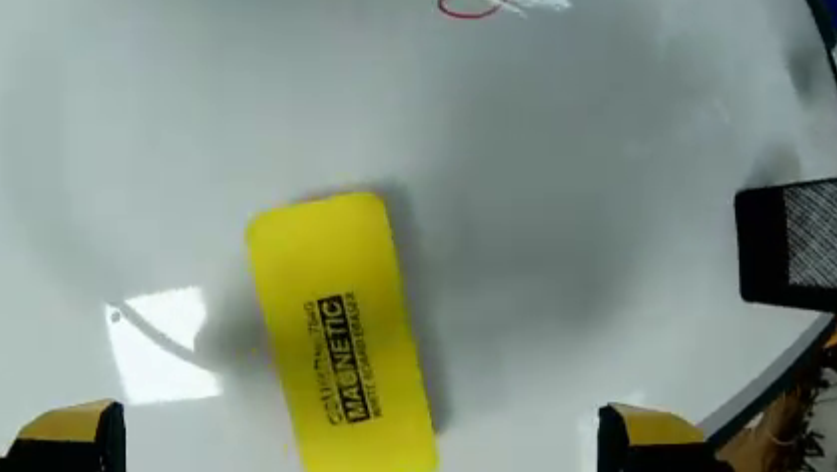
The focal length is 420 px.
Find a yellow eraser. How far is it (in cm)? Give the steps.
Position in the image: (322, 255)
Opposite edges: (273, 361), (410, 332)
Size in pixels = √((410 − 273)² + (361 − 332)²) = 140 px
True size ≈ 4.7 cm
Depth = focal length × true size ÷ size in pixels = 420 × 4.7 ÷ 140 = 14.1 cm
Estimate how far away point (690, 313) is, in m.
0.181
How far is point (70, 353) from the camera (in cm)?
15.1
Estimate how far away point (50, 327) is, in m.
0.151
